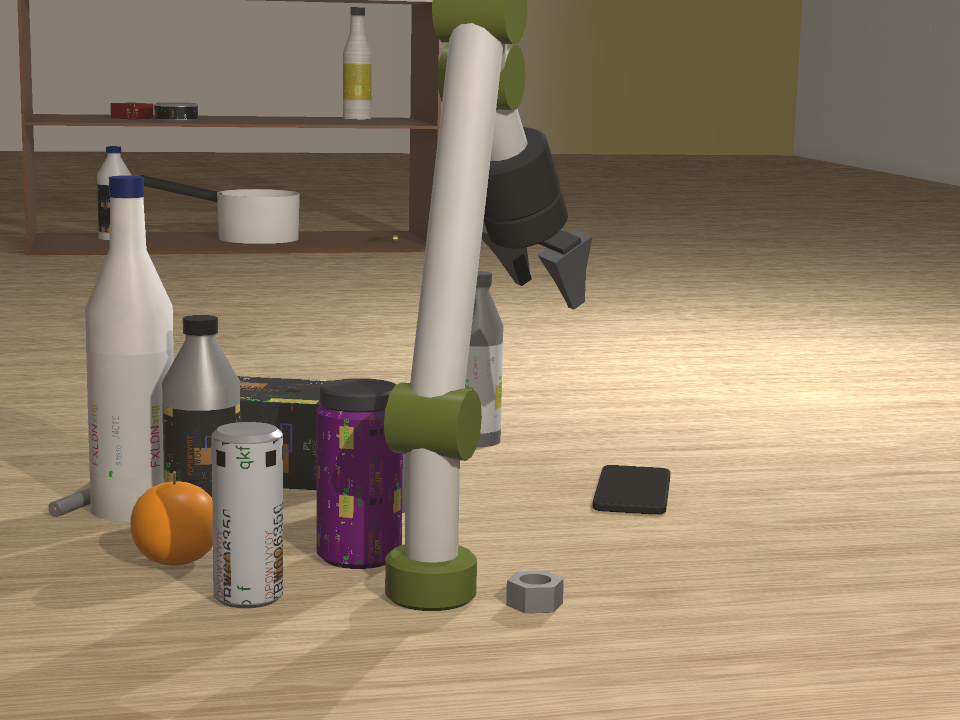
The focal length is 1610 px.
1. Of the two, the battery at column 69, row 503 and the can at column 247, row 514, which one is farther back?
The battery
2. Need the closer of the bottle at column 126, row 361 and the spot at pixel column 932, row 365 to the camera.
The bottle at column 126, row 361
3. From the camera's viewpoint, is the spot at pixel column 475, row 531 closer in than the spot at pixel column 515, row 655? Yes or no?
No
4. How far is the spot at pixel column 515, row 655 to the nut at column 534, row 592?
Roughly 0.09 metres
